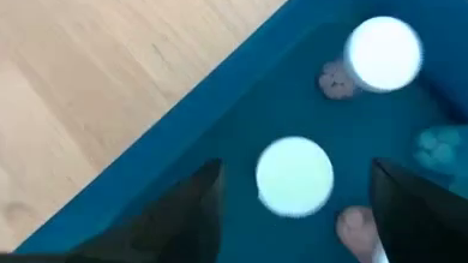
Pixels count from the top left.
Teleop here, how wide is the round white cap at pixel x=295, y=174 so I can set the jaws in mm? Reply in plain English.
The true width of the round white cap at pixel x=295, y=174 is 26 mm.
